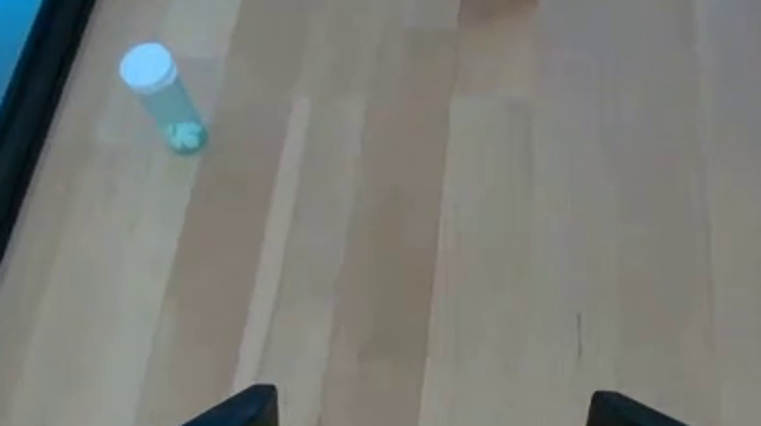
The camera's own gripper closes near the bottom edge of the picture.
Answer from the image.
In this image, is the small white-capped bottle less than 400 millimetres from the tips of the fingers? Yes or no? yes
